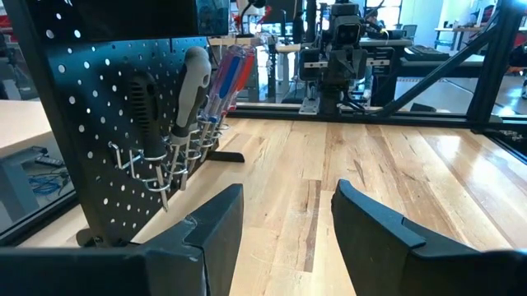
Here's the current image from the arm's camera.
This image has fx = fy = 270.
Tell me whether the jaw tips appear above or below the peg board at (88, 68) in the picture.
below

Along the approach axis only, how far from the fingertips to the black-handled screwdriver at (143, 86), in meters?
0.138

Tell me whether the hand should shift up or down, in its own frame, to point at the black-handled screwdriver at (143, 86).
up

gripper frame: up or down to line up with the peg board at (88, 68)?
up

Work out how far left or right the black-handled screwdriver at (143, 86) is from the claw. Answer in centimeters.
left 11.7

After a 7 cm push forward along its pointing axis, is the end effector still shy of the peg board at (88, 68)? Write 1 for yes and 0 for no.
1

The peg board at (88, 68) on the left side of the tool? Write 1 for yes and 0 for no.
1

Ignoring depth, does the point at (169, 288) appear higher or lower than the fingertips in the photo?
lower

